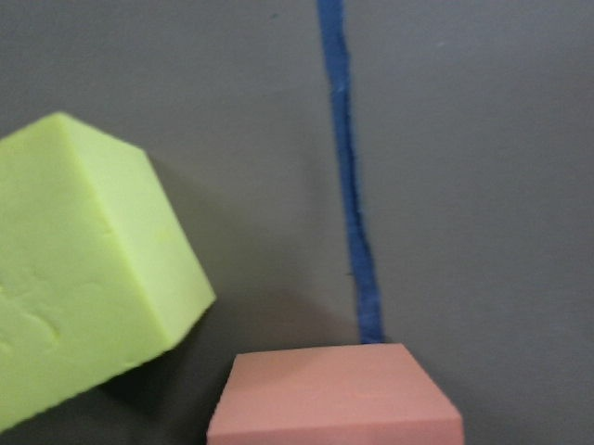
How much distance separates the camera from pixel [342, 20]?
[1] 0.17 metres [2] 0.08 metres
1

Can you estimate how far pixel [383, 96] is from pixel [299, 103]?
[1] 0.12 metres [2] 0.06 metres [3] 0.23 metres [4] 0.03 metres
4

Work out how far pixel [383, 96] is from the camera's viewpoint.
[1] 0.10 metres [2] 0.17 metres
2

